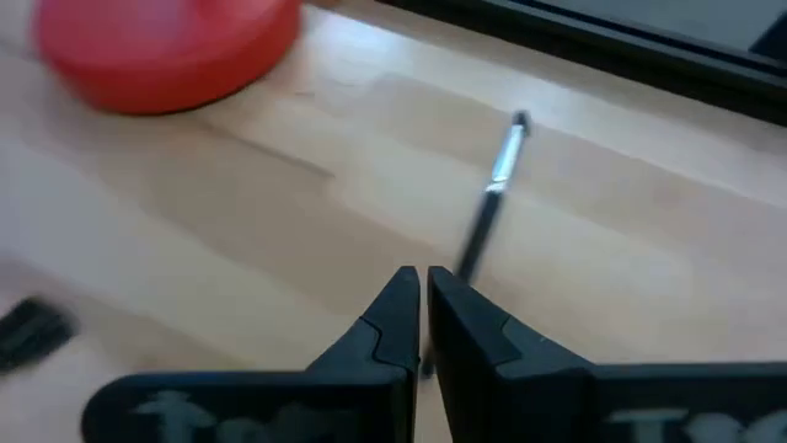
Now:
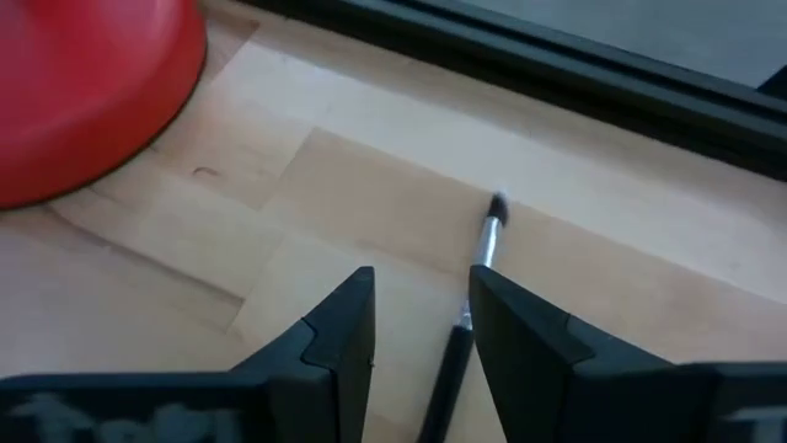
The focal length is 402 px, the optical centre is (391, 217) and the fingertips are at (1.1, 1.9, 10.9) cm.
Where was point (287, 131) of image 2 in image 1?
[363, 71]
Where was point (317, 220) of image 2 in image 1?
[386, 127]
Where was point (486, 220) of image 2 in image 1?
[512, 127]
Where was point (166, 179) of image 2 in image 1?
[276, 98]
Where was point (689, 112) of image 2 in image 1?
[685, 62]
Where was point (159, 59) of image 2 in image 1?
[268, 23]
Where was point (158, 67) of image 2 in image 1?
[268, 28]
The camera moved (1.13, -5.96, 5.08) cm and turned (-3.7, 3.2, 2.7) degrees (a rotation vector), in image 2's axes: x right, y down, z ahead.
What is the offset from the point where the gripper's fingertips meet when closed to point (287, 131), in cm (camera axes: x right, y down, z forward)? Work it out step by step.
Same point in image 1: (363, 71)
Lens distortion: small
Without the rotation = (363, 71) rotated by (3.7, -3.2, -2.7) degrees = (332, 42)
Disparity in y = 42 − 131 = -89 px
Pixels from centre = 42 − 217 = -175 px
Depth = (focal length × move down − pixels from centre × move ahead) / disparity = (402 × (-5.96) − (-175) × 5.08) / (-89) = (-2395.92 − (-889)) / (-89) = -1506.92 / (-89) = 16.9 cm
Right of the camera = (x − centre x) × depth / focal length = (287 − 391) × 16.9 / 402 = -4.4 cm
Down from the camera = (y − centre y) × depth / focal length = (131 − 217) × 16.9 / 402 = -3.6 cm
From the fingertips = (right, down, depth) − fingertips = (-4.4, -3.6, 16.9) − (1.1, 1.9, 10.9) = (-5.5, -5.5, 6.0) cm
If I closed now, would that point be between the fingertips? no
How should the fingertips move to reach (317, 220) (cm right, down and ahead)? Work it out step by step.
Same point in image 1: (386, 127)
Lens distortion: small
Without the rotation = (386, 127) rotated by (3.7, -3.2, -2.7) degrees = (358, 100)
Disparity in y = 100 − 220 = -120 px
Pixels from centre = 100 − 217 = -117 px
Depth = (focal length × move down − pixels from centre × move ahead) / disparity = (402 × (-5.96) − (-117) × 5.08) / (-120) = (-2395.92 − (-594.36)) / (-120) = -1801.56 / (-120) = 15.0 cm
Right of the camera = (x − centre x) × depth / focal length = (317 − 391) × 15.0 / 402 = -2.8 cm
Down from the camera = (y − centre y) × depth / focal length = (220 − 217) × 15.0 / 402 = 0.1 cm
From the fingertips = (right, down, depth) − fingertips = (-2.8, 0.1, 15.0) − (1.1, 1.9, 10.9) = (-3.9, -1.8, 4.1) cm
If I closed now, would that point be between the fingertips? no
